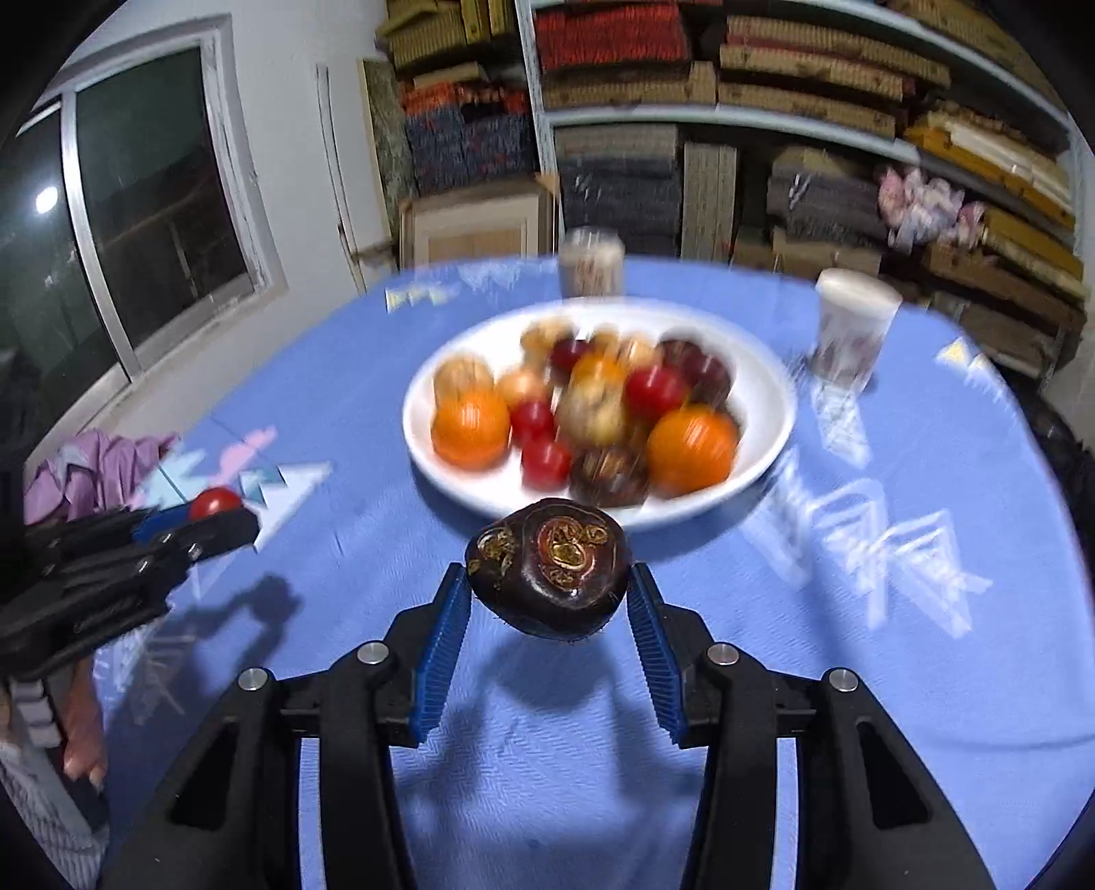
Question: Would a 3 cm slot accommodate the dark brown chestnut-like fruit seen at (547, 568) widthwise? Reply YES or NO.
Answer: NO.

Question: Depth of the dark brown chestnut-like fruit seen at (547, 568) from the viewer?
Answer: Approx. 109 mm.

